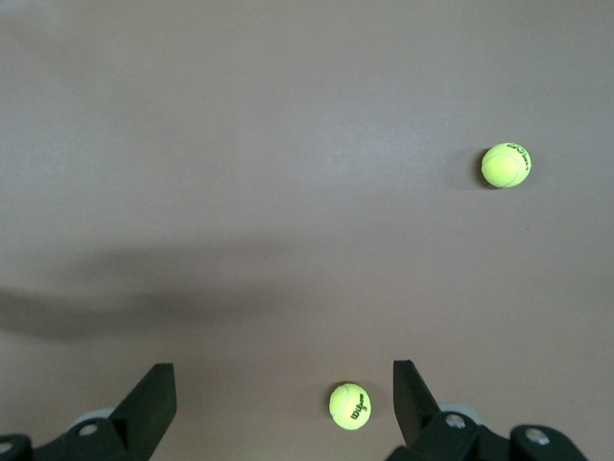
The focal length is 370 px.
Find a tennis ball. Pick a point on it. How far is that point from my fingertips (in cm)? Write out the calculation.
Where the fingertips would meet: pixel (284, 367), depth ≈ 16.4 cm
Tennis ball: pixel (349, 405), depth ≈ 58.3 cm
Ahead = object depth − fingertip depth = 58.3 − 16.4 = 41.9 cm
Right of the fingertips ≈ 7.4 cm
Down from the fingertips ≈ 21.4 cm
Straight-line distance = √(ahead² + right² + down²) = √(41.9² + 7.4² + 21.4²) = 47.6 cm
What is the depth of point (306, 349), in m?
0.627
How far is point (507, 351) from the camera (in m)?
0.626
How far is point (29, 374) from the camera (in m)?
0.634
